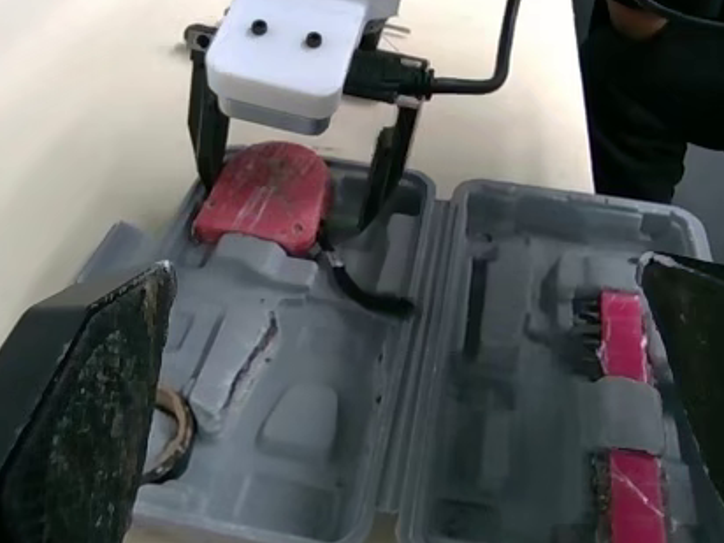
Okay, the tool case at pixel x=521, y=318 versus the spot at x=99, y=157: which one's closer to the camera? tool case at pixel x=521, y=318
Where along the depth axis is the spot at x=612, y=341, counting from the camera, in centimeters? 27.4
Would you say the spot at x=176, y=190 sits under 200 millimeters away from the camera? No
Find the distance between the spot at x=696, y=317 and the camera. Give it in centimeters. 9.1
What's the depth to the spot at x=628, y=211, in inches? 12.9
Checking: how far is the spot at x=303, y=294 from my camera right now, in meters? 0.295
